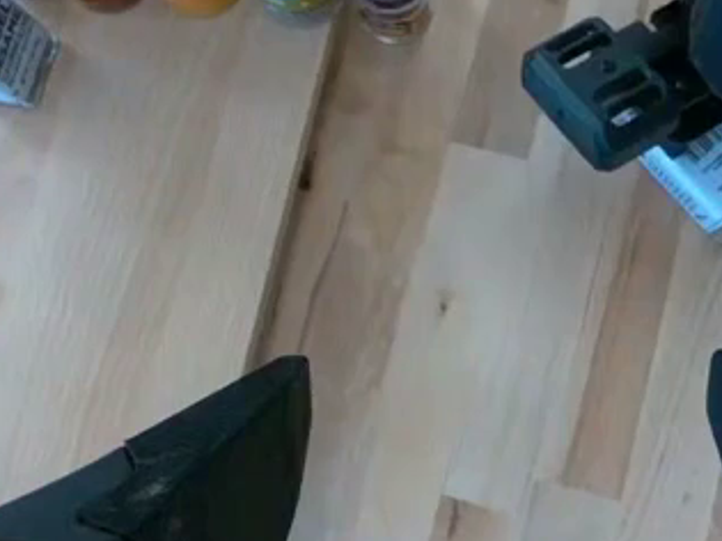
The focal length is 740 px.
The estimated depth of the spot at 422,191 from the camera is 40.2 centimetres.
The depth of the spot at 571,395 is 37.2 centimetres.
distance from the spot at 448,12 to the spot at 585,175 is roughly 12.2 centimetres
